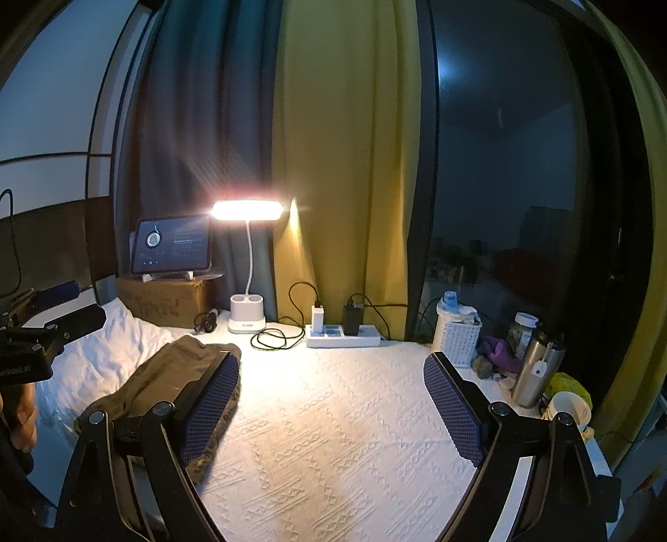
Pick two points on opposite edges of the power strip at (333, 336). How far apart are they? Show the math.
Actual span ~ 18.4 cm
Edge pixels: (305, 336), (380, 336)
Span in pixels = 380 - 305 = 75 px
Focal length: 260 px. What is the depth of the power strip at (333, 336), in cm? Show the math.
Depth = focal length * actual span / span in pixels = 260 * 18.4 / 75 = 63.8 cm
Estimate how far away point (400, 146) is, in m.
0.441
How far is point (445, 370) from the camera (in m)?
0.090
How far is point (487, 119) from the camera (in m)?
0.494
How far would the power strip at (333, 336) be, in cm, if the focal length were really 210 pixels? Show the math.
Depth = focal length * actual span / span in pixels = 210 * 18.4 / 75 = 51.5 cm
